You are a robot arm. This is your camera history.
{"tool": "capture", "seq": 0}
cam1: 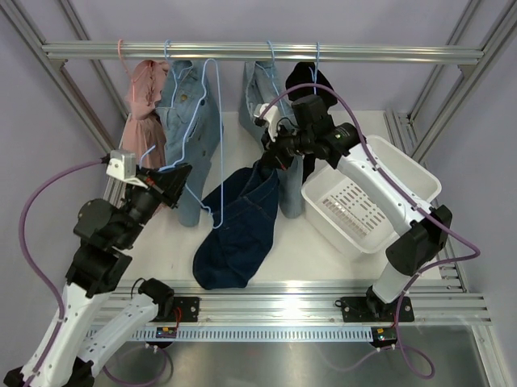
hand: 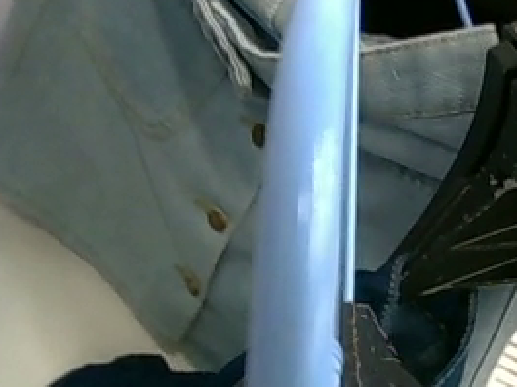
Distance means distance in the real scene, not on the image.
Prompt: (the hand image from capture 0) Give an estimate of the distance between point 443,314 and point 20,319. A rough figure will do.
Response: About 37cm apart.

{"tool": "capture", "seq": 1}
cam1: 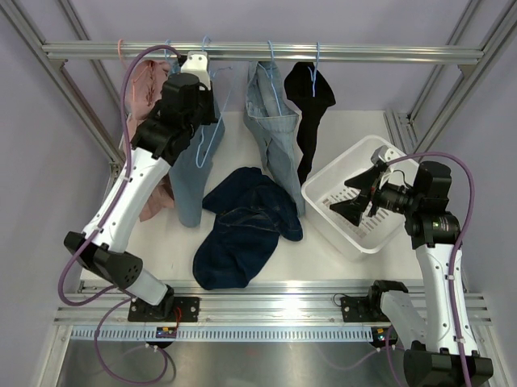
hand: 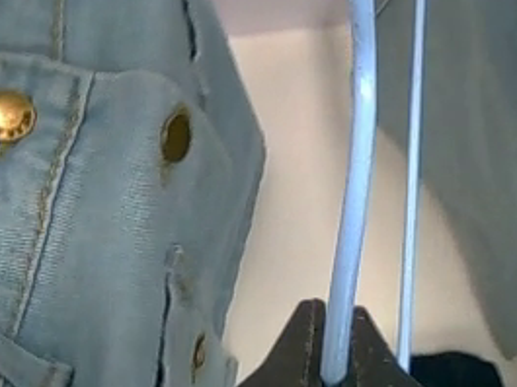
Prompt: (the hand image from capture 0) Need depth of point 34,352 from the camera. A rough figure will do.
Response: 60cm or so.

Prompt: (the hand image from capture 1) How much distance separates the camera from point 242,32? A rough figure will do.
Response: 65cm, roughly.

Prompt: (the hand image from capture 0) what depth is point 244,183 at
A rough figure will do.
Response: It's 51cm away.

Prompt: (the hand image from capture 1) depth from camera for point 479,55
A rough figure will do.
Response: 38cm from the camera.

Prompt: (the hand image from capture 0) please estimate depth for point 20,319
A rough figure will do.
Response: 62cm.

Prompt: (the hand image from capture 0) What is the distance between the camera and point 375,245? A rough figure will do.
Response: The camera is 44cm from point 375,245.

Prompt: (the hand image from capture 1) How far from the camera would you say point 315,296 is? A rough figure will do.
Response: 55cm or so.

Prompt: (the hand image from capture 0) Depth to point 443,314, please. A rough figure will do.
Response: The camera is 38cm from point 443,314.

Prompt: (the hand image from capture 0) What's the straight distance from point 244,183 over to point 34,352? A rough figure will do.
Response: About 23cm.

